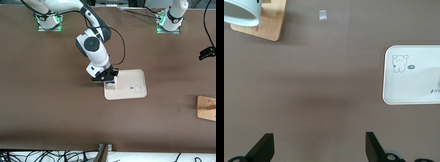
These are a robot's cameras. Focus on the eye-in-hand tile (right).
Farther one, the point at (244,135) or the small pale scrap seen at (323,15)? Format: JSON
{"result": "point at (244,135)"}
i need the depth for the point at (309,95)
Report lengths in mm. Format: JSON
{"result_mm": 577}
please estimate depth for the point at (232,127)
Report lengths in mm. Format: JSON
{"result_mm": 595}
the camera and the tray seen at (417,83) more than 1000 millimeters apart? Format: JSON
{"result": false}
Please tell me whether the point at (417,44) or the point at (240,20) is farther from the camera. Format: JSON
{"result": "point at (417,44)"}
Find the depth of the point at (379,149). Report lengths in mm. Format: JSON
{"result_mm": 118}
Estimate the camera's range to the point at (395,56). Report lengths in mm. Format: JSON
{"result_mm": 554}
